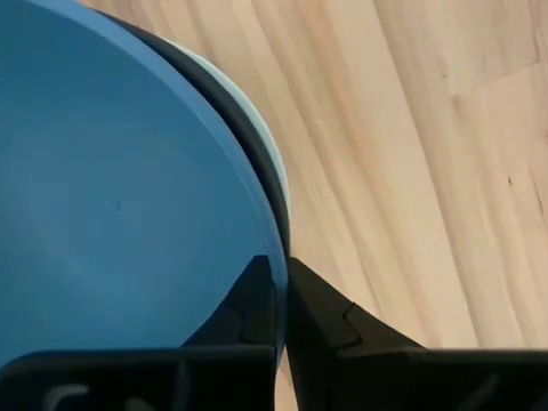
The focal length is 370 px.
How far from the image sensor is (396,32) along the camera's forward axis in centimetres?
20.6

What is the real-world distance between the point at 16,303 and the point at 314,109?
176mm

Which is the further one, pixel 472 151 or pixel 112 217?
pixel 472 151

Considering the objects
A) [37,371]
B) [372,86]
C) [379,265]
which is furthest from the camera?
[379,265]

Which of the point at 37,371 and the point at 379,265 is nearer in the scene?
the point at 37,371

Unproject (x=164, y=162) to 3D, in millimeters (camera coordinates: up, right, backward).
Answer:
(14, -35, -118)

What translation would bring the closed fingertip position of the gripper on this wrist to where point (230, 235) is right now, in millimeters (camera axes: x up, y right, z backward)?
(10, -17, -9)

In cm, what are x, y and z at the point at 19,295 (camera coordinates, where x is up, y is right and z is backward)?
(-3.4, -9.6, -13.2)

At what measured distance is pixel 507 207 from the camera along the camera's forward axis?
23.4 cm

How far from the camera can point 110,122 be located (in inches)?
4.56

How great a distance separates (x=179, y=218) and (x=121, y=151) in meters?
0.03

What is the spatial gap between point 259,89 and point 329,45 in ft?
0.15

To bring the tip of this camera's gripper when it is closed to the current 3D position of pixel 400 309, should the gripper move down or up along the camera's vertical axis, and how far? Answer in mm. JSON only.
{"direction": "down", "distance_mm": 52}

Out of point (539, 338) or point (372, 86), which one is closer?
point (372, 86)

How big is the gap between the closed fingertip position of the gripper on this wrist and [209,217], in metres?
0.03

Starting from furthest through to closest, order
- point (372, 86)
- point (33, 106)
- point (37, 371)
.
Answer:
point (372, 86)
point (33, 106)
point (37, 371)

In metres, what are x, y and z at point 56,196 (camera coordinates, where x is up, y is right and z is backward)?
(0.003, -0.079, -0.128)

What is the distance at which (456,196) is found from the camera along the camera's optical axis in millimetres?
233

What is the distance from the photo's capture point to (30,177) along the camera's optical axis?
12.6 centimetres

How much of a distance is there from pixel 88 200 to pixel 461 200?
20.9 centimetres

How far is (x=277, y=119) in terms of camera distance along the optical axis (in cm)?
22.3

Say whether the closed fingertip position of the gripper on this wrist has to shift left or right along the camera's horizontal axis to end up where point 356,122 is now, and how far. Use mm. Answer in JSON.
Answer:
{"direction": "right", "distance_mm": 45}

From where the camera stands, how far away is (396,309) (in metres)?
0.26

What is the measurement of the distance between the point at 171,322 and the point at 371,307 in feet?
0.56

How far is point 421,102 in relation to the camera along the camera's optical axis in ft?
0.71

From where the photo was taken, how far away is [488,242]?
241mm

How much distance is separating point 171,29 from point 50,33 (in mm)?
123
